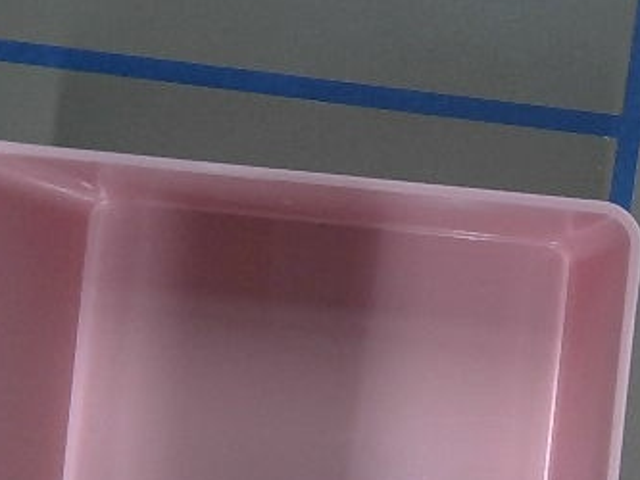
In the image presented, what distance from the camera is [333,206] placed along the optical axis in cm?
36.8

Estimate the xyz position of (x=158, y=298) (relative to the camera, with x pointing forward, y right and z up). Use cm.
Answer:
(42.3, -7.5, -2.8)

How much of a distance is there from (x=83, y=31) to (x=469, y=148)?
19.0 cm

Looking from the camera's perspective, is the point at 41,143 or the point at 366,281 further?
the point at 41,143

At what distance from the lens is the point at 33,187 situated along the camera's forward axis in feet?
1.24

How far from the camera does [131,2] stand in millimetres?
435

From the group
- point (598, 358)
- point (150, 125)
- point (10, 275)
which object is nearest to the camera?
point (598, 358)

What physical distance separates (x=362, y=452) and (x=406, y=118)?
15.6 centimetres

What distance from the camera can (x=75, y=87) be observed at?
0.44 meters

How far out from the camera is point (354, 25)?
41.8 cm

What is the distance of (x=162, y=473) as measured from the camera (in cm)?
41.9

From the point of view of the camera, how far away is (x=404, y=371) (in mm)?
405

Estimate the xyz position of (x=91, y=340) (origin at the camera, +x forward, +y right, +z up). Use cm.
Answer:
(42.7, -10.6, -4.8)

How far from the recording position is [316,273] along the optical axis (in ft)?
1.35

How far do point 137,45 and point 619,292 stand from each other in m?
0.26

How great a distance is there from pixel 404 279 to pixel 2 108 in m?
0.21

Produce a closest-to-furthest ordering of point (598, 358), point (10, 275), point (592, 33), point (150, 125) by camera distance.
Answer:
point (598, 358) → point (10, 275) → point (592, 33) → point (150, 125)

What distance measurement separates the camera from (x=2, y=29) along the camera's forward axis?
1.457 ft

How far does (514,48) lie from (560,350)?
14.0 centimetres

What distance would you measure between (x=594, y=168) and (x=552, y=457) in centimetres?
13.4

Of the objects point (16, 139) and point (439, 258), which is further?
point (16, 139)

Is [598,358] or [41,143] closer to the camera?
[598,358]

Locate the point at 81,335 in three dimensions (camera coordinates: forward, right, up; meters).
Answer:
(0.428, -0.111, -0.045)
